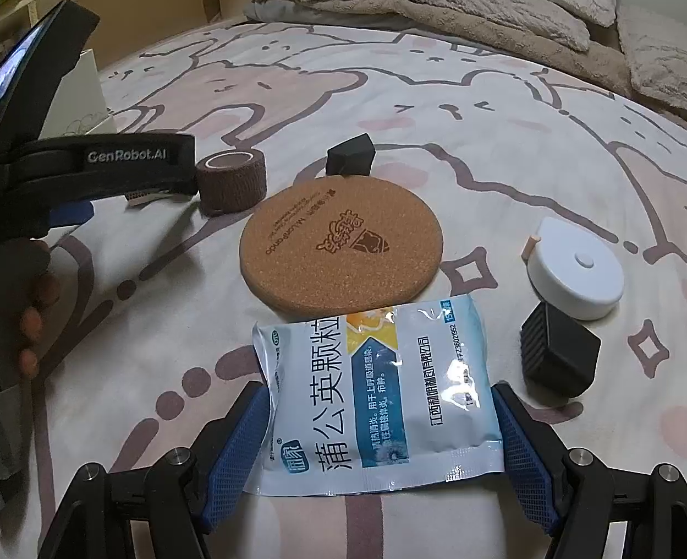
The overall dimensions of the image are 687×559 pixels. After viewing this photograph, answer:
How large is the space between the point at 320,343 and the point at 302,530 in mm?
65

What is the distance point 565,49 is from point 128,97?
77.9cm

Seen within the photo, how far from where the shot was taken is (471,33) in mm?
521

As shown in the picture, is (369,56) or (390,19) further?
(390,19)

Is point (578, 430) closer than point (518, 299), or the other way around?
point (578, 430)

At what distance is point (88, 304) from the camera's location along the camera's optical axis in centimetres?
14.9

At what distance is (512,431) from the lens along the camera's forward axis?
0.264 feet

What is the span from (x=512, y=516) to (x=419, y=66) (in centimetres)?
47.9

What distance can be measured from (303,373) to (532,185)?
18.6 cm

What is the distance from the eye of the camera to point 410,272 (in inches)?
5.45

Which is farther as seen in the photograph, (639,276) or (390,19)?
(390,19)

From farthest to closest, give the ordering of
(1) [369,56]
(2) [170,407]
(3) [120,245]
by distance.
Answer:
1. (1) [369,56]
2. (3) [120,245]
3. (2) [170,407]

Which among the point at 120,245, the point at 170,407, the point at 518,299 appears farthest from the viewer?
the point at 120,245

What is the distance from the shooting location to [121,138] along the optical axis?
10.4 cm

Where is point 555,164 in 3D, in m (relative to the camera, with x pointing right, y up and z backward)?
(0.161, 0.092, -0.215)

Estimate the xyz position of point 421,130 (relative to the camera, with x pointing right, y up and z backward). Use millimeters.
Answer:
(60, 119, -248)

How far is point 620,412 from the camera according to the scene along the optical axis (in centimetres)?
9.3

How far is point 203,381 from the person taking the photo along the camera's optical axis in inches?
4.65

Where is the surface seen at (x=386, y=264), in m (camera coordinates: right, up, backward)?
(0.018, 0.006, -0.142)

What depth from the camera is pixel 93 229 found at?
0.193 m

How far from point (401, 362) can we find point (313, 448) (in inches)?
1.58

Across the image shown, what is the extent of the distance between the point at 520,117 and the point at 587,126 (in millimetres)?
93

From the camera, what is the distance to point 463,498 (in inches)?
3.34
